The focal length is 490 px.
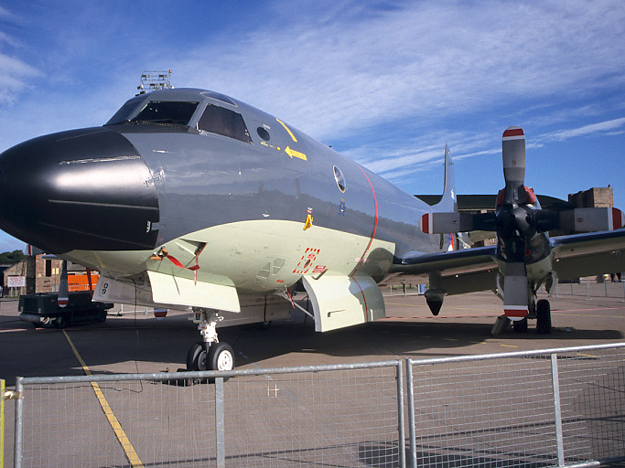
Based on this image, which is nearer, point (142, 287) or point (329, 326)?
point (142, 287)

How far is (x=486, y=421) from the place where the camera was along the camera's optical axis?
5.58 meters

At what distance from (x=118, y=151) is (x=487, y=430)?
546 centimetres

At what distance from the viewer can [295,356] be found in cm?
1107

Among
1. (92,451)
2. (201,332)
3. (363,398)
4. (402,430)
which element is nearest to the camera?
(402,430)

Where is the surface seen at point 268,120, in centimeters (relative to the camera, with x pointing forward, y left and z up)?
(913, 81, 211)

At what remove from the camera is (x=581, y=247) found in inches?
476

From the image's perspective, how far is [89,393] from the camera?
7.38 m

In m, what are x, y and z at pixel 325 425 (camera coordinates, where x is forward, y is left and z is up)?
(5.68, -0.15, -2.20)

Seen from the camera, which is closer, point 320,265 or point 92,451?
point 92,451

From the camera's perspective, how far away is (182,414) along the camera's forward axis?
612 centimetres

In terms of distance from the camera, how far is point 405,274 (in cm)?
1394

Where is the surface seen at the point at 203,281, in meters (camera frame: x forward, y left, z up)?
(8.05, 1.78, -0.78)

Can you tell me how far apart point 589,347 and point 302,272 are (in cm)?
579

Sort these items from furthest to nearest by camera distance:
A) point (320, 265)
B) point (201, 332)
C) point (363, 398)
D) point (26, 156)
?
point (320, 265)
point (201, 332)
point (363, 398)
point (26, 156)

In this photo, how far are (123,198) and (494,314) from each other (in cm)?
1992

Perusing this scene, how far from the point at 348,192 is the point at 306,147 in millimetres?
1532

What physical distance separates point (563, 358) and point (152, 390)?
7.20m

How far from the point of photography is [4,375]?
30.6 feet

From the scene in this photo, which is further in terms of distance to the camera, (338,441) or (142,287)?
(142,287)

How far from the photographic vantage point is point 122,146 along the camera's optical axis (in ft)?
21.0

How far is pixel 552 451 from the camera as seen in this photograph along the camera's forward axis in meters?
4.68

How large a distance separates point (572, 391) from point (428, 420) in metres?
2.28
